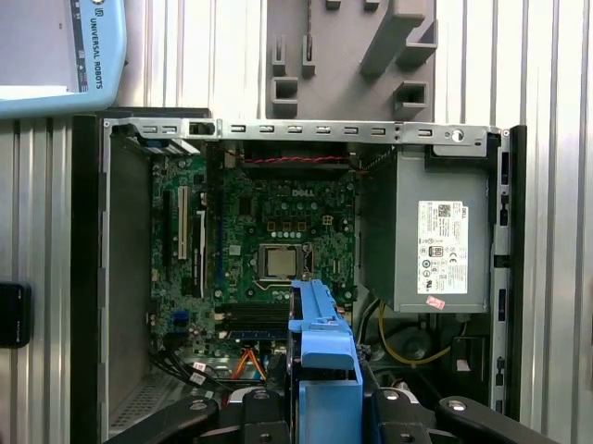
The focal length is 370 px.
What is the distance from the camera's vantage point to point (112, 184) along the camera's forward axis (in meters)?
0.297

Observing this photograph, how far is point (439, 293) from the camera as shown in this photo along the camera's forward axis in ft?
1.000

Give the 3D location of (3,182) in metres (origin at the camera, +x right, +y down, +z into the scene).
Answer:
(-0.362, -0.054, 0.447)

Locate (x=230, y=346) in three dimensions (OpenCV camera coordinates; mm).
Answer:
(-79, 144, 437)

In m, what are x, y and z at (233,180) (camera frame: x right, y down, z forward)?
(-0.075, -0.054, 0.439)

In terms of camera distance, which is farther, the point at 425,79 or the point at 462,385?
the point at 425,79

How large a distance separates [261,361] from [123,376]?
0.474 ft

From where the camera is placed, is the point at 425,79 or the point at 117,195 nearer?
the point at 117,195

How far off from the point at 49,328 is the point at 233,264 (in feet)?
0.804

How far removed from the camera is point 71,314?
0.281 meters

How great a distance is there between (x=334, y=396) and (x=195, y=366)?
31.4 cm

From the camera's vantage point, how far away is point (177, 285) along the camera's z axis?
437mm

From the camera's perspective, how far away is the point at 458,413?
0.334 feet

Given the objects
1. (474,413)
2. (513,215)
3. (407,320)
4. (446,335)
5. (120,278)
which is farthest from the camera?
(407,320)

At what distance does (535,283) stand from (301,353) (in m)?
0.458

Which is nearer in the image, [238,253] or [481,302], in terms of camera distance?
[481,302]

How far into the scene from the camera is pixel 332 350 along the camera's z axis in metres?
0.125

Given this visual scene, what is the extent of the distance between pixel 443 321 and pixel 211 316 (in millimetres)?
278

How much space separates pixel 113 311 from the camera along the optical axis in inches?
11.87

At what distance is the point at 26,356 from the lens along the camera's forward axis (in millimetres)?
449

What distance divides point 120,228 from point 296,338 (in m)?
0.243

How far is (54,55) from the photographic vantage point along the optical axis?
0.418 meters

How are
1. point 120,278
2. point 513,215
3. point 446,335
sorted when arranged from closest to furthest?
point 513,215 < point 120,278 < point 446,335
